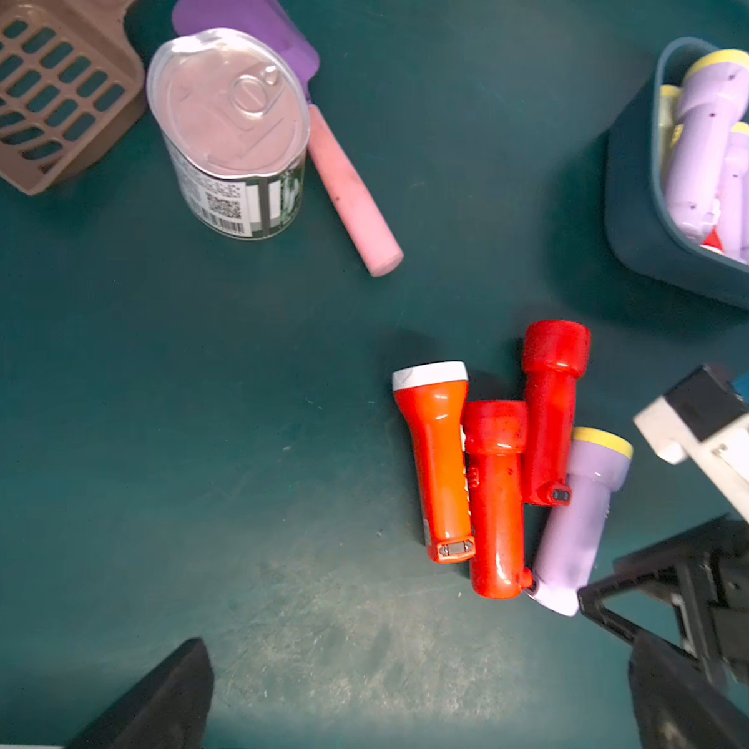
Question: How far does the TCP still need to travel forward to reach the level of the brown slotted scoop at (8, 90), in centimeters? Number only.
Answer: 22.0

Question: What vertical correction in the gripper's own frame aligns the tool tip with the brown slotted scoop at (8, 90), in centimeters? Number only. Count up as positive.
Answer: 12.7

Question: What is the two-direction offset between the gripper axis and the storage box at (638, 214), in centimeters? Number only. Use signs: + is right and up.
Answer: 16.5, 6.1

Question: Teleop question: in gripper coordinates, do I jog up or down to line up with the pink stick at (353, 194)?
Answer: up

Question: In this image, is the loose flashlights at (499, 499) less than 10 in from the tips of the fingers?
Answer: yes

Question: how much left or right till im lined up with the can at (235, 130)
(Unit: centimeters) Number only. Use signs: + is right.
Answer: -9.5

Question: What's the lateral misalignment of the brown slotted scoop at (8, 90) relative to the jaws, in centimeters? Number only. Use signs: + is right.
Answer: -23.0

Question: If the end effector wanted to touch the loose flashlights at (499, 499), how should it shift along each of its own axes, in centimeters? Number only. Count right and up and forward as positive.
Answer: 5.1, -8.7, 14.9

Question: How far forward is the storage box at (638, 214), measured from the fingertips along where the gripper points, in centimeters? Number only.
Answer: 27.8

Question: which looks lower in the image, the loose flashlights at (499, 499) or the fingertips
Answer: the fingertips

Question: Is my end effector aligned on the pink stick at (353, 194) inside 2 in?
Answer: no

